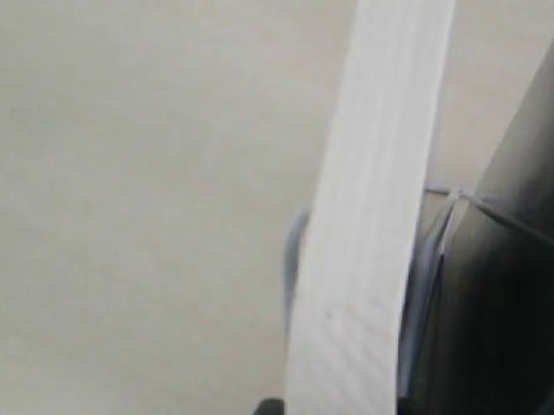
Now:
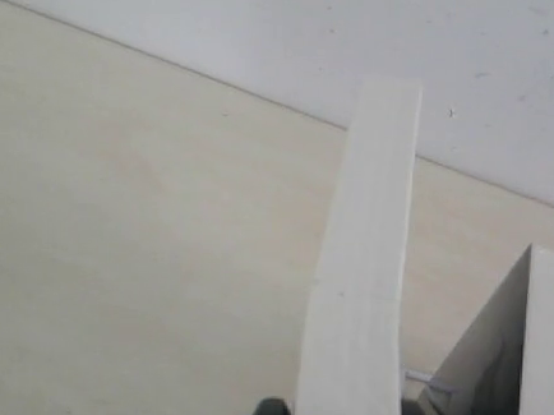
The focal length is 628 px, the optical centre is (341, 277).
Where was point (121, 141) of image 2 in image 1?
out of view
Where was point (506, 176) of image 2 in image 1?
out of view
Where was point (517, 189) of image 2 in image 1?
out of view
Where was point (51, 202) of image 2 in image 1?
[69, 35]
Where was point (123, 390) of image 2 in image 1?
[170, 228]
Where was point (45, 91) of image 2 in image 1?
out of view
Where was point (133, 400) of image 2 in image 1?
[181, 237]
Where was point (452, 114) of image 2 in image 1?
out of view
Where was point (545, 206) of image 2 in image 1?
out of view
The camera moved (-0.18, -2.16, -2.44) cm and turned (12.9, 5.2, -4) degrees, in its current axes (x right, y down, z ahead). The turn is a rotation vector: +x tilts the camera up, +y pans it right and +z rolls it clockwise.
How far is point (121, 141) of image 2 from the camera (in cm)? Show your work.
Same point in image 1: out of view, so can't triangulate
Estimated depth ~ 44.0 cm
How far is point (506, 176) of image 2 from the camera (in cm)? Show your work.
Same point in image 1: out of view, so can't triangulate
Estimated depth ~ 41.6 cm
